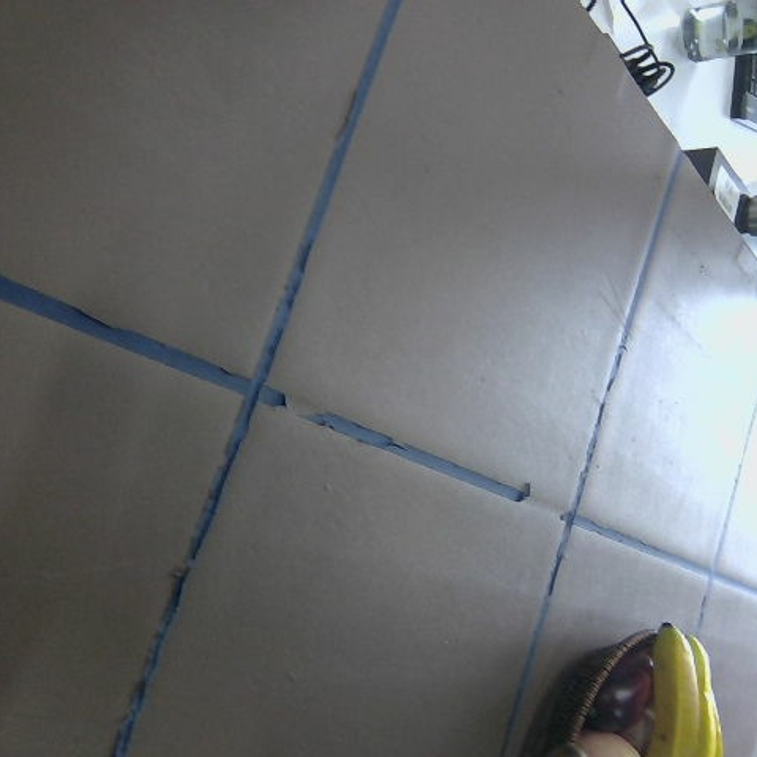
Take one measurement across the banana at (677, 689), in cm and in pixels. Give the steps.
Physical size ≈ 4.2 cm
Edge pixels: (653, 689), (697, 689)
Apparent size = 697 - 653 = 44 px
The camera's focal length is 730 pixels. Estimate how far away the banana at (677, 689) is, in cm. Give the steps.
Distance from the camera = focal length · physical size / apparent size = 730 · 4.2 / 44 = 69.7 cm
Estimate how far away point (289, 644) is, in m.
0.466
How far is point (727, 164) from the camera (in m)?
0.929
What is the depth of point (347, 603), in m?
0.500
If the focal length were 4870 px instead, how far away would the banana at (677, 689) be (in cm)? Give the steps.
Distance from the camera = focal length · physical size / apparent size = 4870 · 4.2 / 44 = 464.9 cm
